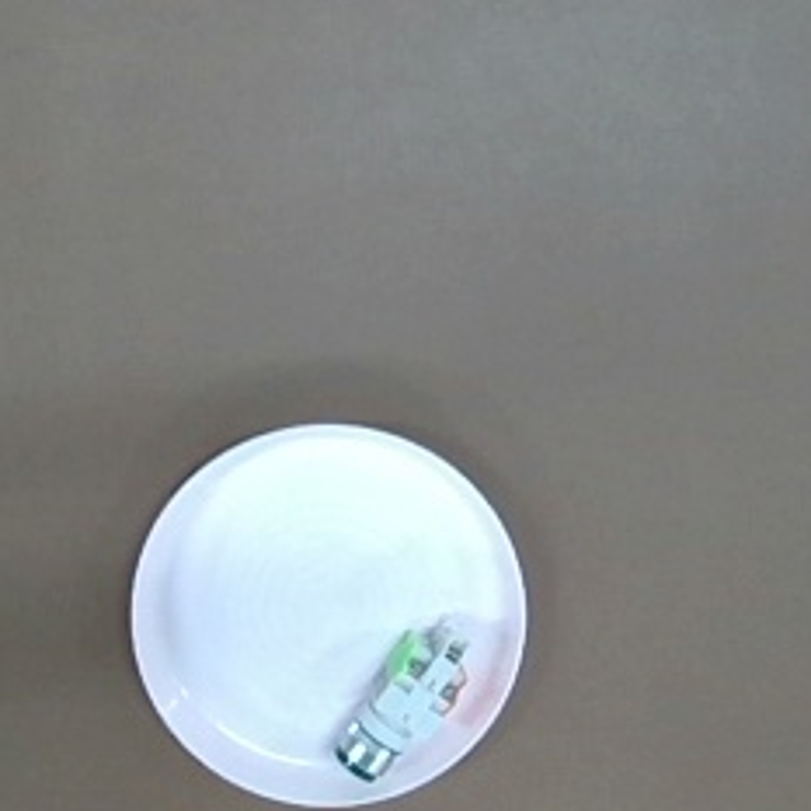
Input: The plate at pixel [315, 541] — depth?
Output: About 63.8cm
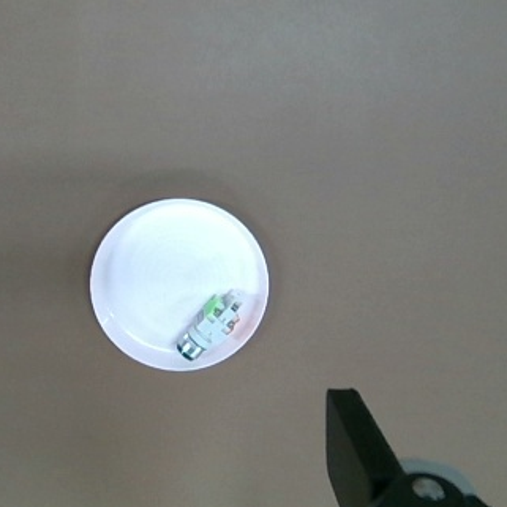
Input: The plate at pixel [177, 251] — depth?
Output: About 63.9cm
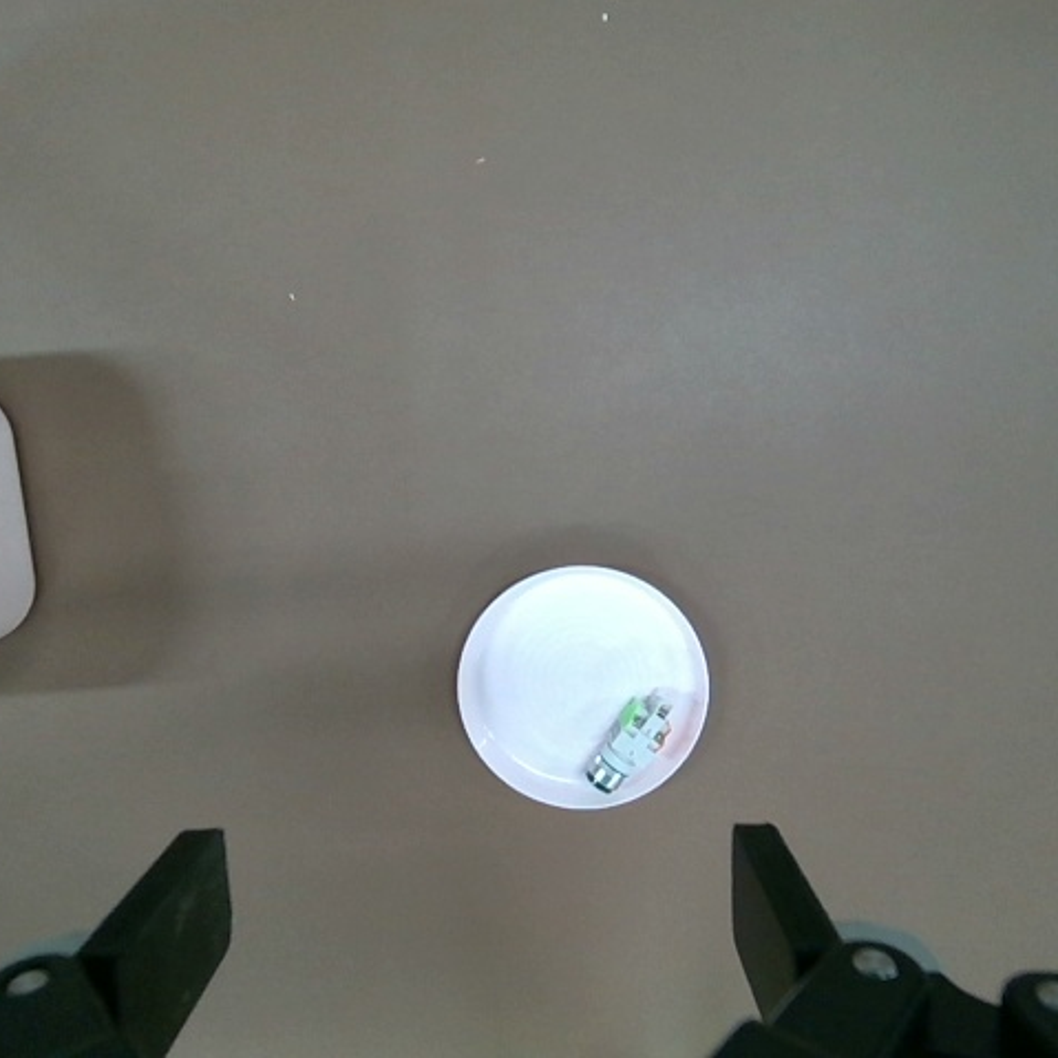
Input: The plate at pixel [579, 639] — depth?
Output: About 63.6cm
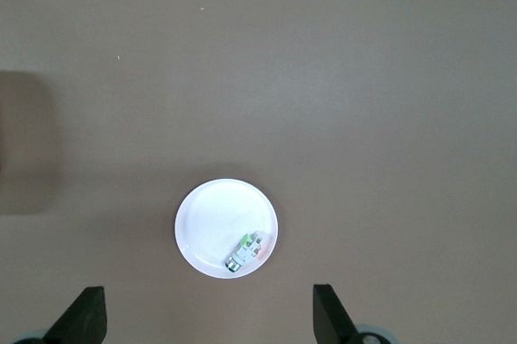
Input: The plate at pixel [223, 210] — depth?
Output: About 63.8cm
